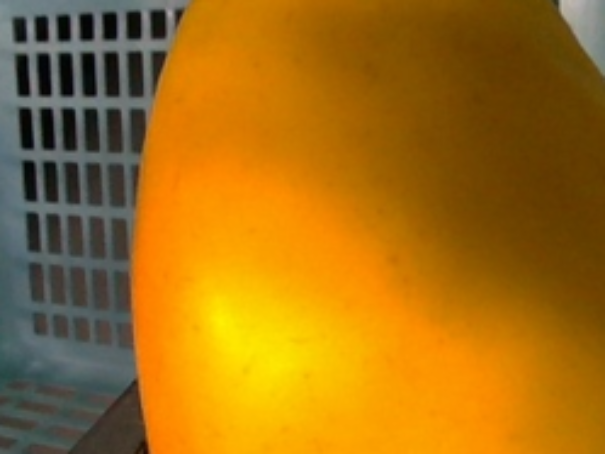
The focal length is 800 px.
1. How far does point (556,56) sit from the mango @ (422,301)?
Around 2.8cm
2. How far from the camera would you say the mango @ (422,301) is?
Around 6.2cm
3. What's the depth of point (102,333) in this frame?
Around 41.3cm
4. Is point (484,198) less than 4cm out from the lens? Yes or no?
No
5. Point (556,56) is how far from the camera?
Around 7.2cm
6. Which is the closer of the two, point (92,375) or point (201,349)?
Point (201,349)
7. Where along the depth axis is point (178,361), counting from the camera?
Around 6.8cm
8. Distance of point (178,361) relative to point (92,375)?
Around 36.4cm
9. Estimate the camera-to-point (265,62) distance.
Around 6.9cm
